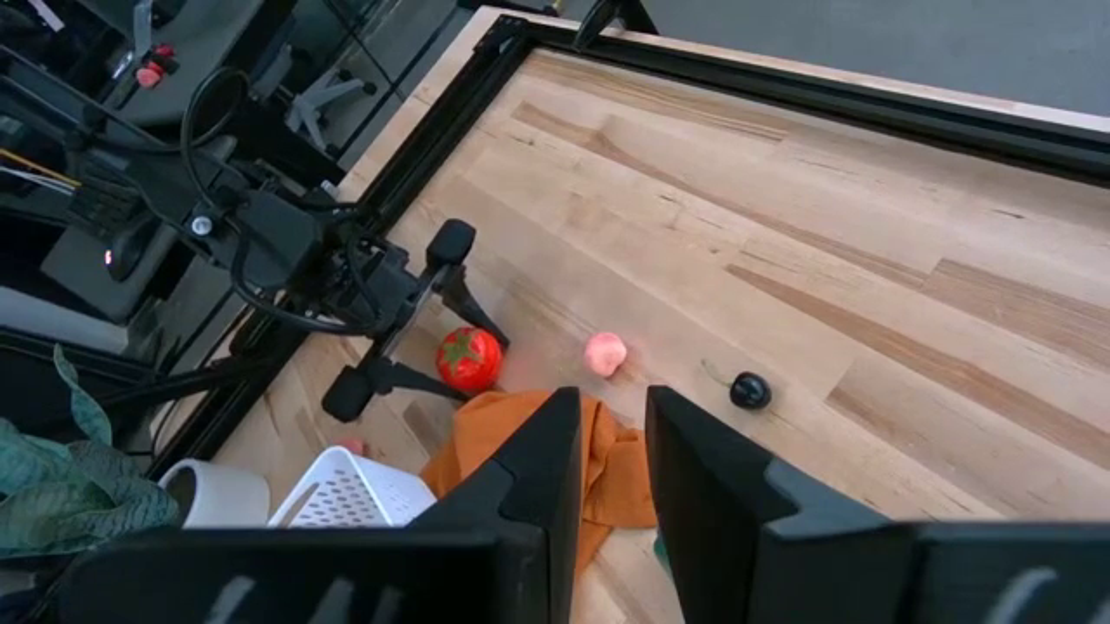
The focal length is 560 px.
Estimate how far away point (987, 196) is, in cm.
34.1
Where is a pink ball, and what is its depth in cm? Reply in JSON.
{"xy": [607, 352], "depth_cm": 41.7}
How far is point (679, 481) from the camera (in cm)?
8.3
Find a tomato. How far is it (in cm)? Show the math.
Position in the image: (469, 356)
Edge pixels: (436, 359), (502, 359)
Size in pixels = 502 − 436 = 66 px
Real size ≈ 5.5 cm
Depth = focal length × real size ÷ size in pixels = 560 × 5.5 ÷ 66 = 46.7 cm
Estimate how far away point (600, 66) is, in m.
0.60
